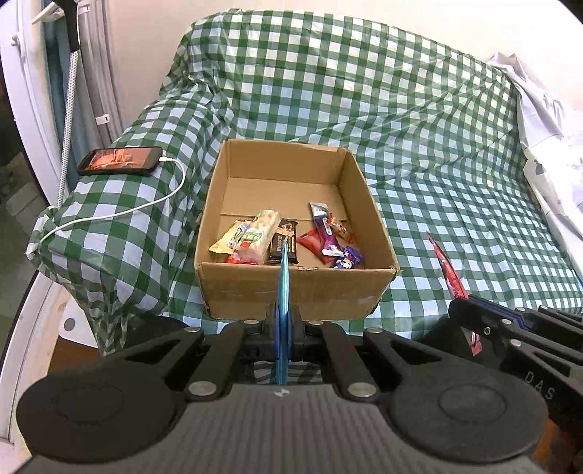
Estimate the real-world distance between the phone at column 120, row 160 and pixel column 261, row 274.

approx. 32.5 centimeters

Say which is more distant from the camera: the phone at column 120, row 160 or pixel column 215, row 20.

pixel column 215, row 20

How far would I have to move to get from pixel column 215, row 20 to pixel column 355, row 199 in a straight line?

approx. 67.9 centimeters

How far into the scene is pixel column 264, row 156, counting from the camera?

approx. 58.3 centimeters

How far off is pixel column 261, row 274 from whoever took this picture?

approx. 34.1 centimeters

If you measured from the camera, would pixel column 324, row 275 or pixel column 351, row 346 be closer?

pixel column 351, row 346

Calculate the distance from pixel column 264, row 156 to pixel column 351, row 346.

approx. 55.3 centimeters

